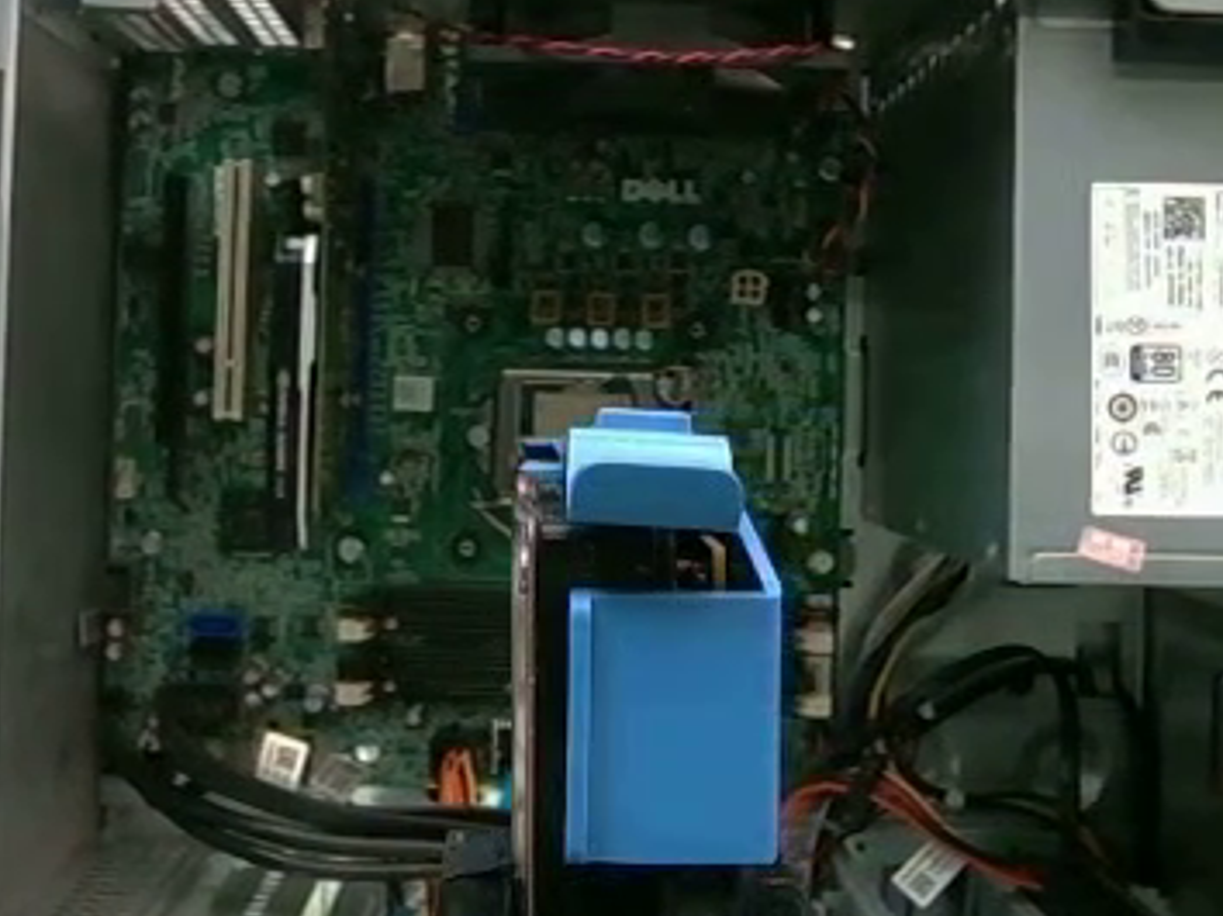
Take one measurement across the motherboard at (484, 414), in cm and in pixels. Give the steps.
True size ~ 24.2 cm
Edges: (119, 403), (844, 425)
Apparent size = sqrt((844 - 119)**2 + (425 - 403)**2) = 725 px
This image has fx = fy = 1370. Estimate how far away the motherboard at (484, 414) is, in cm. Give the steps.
Depth = focal length * true size / apparent size = 1370 * 24.2 / 725 = 45.7 cm
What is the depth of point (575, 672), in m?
0.12
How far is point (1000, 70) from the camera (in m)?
0.33
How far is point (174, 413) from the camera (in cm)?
45.2
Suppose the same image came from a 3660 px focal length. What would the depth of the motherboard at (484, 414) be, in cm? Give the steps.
Depth = focal length * true size / apparent size = 3660 * 24.2 / 725 = 122.2 cm
